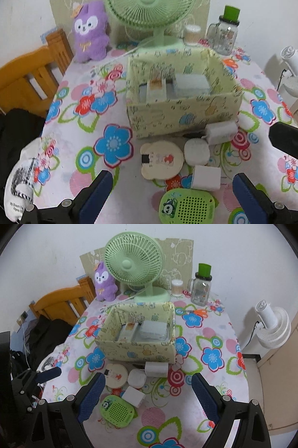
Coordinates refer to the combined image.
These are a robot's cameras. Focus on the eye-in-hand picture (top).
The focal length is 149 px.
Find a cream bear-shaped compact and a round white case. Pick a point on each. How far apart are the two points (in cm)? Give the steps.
Cream bear-shaped compact: pixel (161, 160), depth: about 25.8 cm
Round white case: pixel (196, 152), depth: about 25.7 cm
Gap in the image plane: about 6.2 cm
Depth gap = 25.8 - 25.7 = 0.1 cm
Distance = sqrt(gap in the image plane^2 + depth gap^2) = sqrt(6.2^2 + 0.1^2) = 6.2 cm
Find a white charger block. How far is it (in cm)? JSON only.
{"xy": [221, 131], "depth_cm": 25.2}
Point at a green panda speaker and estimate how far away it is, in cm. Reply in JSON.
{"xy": [187, 211], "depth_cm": 21.6}
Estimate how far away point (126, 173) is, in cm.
25.0
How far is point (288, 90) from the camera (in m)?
0.60
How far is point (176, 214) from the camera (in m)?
0.21
